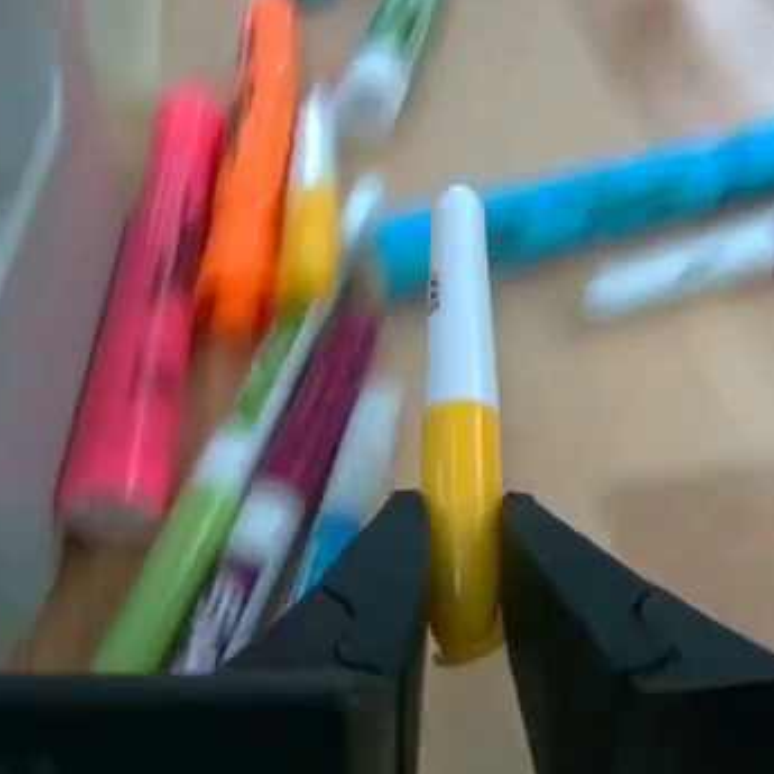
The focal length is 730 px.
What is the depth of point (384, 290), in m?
0.16
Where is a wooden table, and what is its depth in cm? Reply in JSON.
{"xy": [754, 487], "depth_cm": 14.2}
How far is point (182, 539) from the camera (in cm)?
12.5
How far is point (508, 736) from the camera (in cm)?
11.6
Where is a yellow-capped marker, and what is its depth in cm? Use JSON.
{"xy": [456, 409], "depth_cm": 11.1}
